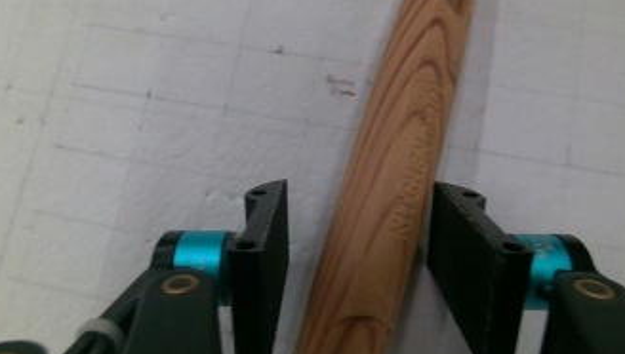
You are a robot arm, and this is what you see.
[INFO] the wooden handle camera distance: 3.7 inches
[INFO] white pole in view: No
